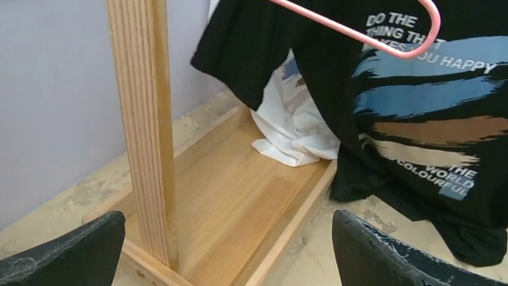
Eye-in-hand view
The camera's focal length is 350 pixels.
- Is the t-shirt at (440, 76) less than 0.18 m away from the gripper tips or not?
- nope
